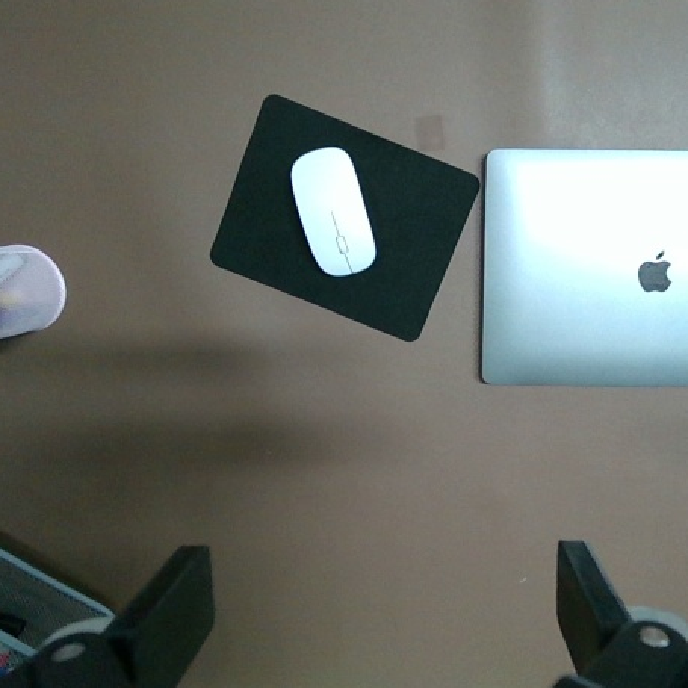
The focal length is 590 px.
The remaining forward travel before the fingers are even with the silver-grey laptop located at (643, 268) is 36.8 cm.
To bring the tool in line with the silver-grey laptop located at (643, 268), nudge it right.
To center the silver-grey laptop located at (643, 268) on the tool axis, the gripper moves 20.5 cm right and 9.0 cm up.
